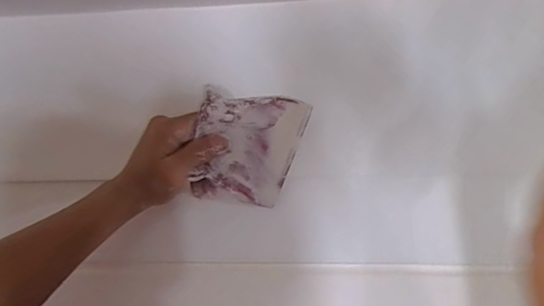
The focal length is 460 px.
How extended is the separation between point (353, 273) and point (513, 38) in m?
0.296

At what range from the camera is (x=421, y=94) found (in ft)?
1.553

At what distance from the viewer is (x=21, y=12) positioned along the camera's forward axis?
1.616ft

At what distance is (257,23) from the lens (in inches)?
21.68

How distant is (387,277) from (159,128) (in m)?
0.291

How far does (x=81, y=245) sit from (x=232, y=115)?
7.32 inches

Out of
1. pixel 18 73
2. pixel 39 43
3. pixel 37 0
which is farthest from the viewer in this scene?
pixel 18 73

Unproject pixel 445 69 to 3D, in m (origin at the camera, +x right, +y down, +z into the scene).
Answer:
(0.178, -0.085, 0.470)

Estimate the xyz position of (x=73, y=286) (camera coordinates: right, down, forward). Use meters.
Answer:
(-0.239, 0.161, 0.557)

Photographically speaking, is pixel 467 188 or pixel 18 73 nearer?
pixel 467 188

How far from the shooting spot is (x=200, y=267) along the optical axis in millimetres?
530

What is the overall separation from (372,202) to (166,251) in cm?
24.2

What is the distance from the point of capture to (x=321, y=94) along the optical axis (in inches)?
18.42

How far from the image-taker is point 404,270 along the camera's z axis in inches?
19.73

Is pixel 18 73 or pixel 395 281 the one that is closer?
pixel 395 281

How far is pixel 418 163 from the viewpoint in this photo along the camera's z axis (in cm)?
49.0

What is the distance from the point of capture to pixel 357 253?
0.515m

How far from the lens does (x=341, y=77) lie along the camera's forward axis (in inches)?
18.32

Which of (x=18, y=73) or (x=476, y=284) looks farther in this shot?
(x=18, y=73)

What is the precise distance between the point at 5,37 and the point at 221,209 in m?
0.339

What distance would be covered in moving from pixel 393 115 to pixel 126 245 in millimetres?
335

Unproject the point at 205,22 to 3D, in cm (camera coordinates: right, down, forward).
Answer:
(-7.6, -15.1, 54.1)

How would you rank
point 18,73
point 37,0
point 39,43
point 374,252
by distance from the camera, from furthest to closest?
point 18,73 → point 39,43 → point 374,252 → point 37,0
